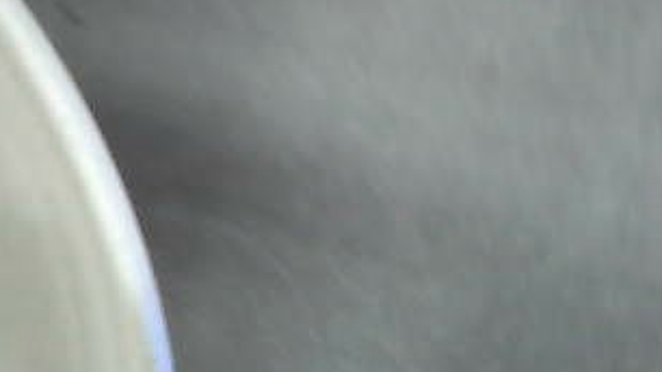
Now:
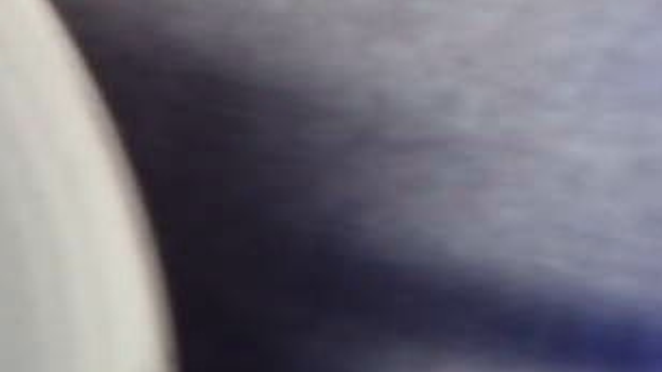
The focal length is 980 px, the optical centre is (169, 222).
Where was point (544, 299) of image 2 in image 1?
[625, 369]
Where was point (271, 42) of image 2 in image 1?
[514, 265]
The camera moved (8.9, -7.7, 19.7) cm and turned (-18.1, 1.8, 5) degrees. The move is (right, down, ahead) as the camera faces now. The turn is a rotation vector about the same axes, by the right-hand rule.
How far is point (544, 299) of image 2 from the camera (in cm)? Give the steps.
Same point in image 1: (625, 369)
Lens distortion: small
Without the rotation = (625, 369) rotated by (18.1, -1.8, -5) degrees = (589, 18)
Parallax in y = 18 - 299 = -281 px
Pixels from centre = 18 - 222 = -204 px
Depth = (focal length * move down - pixels from centre * move ahead) / parallax = (980 * (-7.7) - (-204) * 19.7) / (-281) = (-7546 - (-4018.8)) / (-281) = -3527.2 / (-281) = 12.6 cm
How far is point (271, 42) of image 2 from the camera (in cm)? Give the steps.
Same point in image 1: (514, 265)
Lens distortion: small
Without the rotation = (514, 265) rotated by (18.1, -1.8, -5) degrees = (482, -80)
Parallax in x = 482 - 271 = 211 px
Pixels from centre = 482 - 169 = 313 px
Depth = (focal length * move right - pixels from centre * move ahead) / parallax = (980 * 8.9 - 313 * 19.7) / 211 = (8722 - 6166.1) / 211 = 2555.9 / 211 = 12.1 cm
